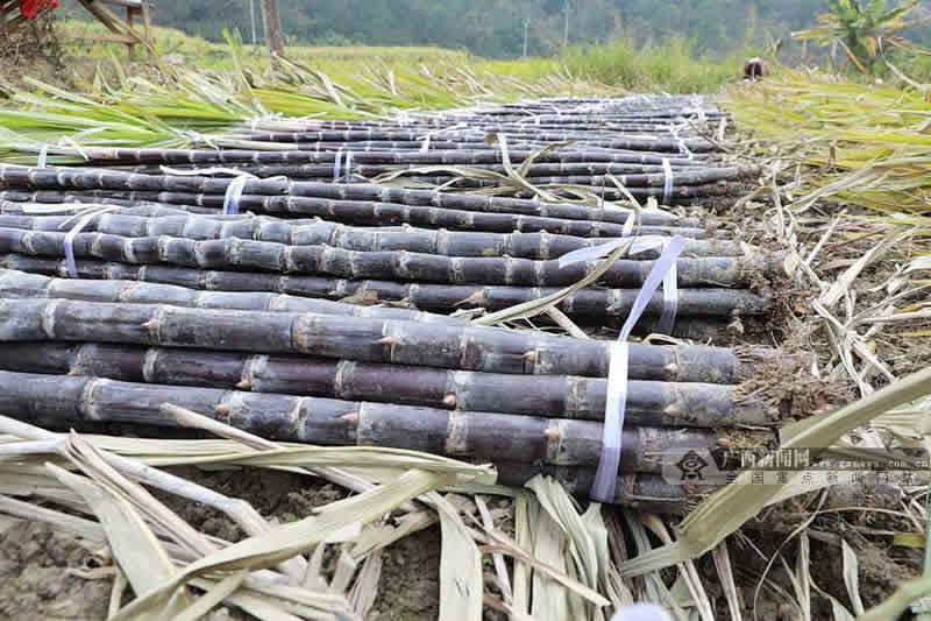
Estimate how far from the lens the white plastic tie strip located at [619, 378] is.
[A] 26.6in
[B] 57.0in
[A] 26.6in
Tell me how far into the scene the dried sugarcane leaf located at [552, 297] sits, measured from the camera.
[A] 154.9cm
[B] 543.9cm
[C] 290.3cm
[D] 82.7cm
[D] 82.7cm
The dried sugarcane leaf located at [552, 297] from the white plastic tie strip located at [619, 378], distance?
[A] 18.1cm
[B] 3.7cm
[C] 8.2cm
[A] 18.1cm
